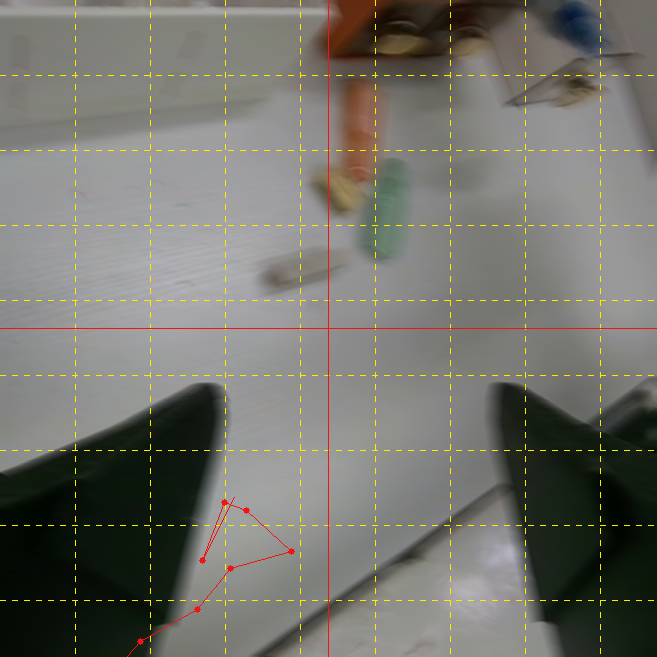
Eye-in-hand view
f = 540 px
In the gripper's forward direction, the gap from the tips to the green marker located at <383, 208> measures 0.245 m.
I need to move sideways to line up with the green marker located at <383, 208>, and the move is 0.014 m to the right.
